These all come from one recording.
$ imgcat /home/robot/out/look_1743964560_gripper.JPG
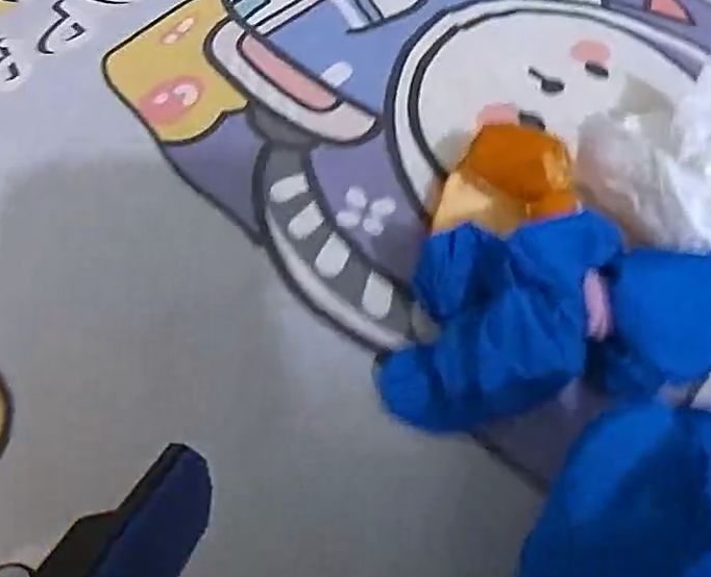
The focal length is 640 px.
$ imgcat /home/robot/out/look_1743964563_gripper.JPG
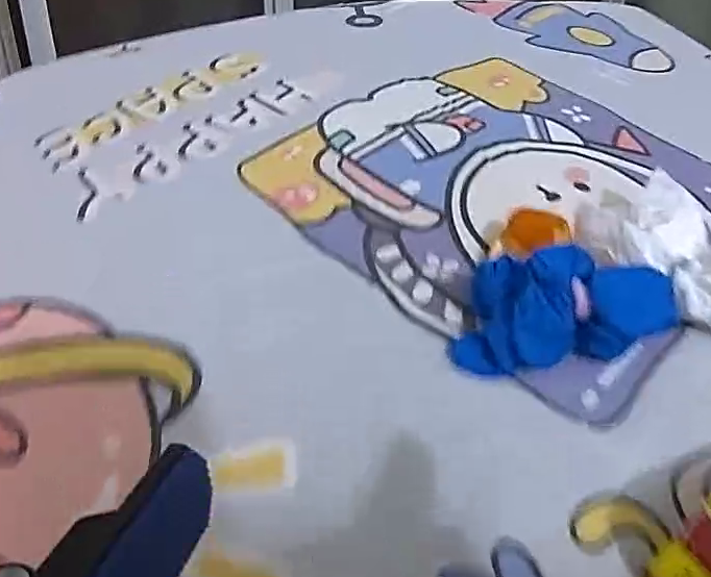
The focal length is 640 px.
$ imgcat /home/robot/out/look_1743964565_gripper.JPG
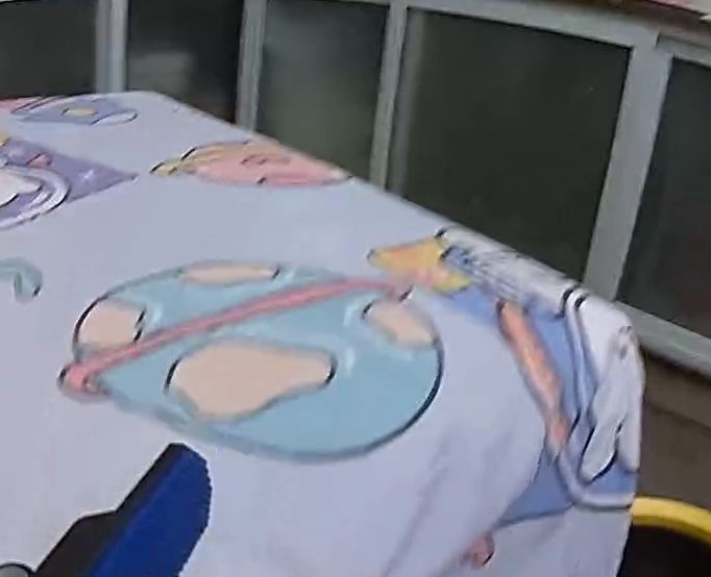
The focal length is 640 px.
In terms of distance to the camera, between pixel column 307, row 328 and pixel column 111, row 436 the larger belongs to pixel column 307, row 328.
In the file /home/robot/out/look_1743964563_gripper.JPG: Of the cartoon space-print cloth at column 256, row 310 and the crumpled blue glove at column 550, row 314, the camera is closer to the crumpled blue glove.
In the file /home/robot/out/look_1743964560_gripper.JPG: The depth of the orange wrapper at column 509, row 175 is 180 mm.
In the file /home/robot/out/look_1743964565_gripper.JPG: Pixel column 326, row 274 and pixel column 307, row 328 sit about 68 mm from each other.
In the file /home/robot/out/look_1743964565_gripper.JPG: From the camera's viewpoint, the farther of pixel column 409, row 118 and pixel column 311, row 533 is pixel column 409, row 118.
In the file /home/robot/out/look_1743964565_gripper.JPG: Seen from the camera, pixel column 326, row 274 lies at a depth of 375 mm.
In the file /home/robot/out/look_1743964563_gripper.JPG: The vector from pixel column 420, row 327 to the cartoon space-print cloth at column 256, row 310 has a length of 73 mm.
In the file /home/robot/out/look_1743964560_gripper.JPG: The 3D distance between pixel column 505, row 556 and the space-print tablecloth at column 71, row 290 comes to 145 mm.
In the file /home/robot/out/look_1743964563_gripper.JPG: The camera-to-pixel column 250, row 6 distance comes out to 1179 mm.
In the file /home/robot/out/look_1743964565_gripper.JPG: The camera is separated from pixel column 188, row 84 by 1701 mm.
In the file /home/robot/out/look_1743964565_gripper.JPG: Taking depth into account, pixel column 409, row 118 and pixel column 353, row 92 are 186 mm apart.
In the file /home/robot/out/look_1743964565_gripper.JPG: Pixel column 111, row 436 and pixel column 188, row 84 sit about 1645 mm from each other.
